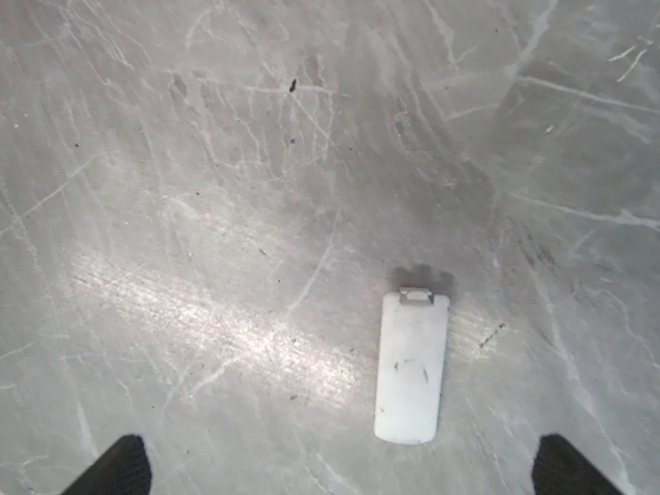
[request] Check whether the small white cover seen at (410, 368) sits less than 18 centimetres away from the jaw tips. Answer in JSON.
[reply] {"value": true}
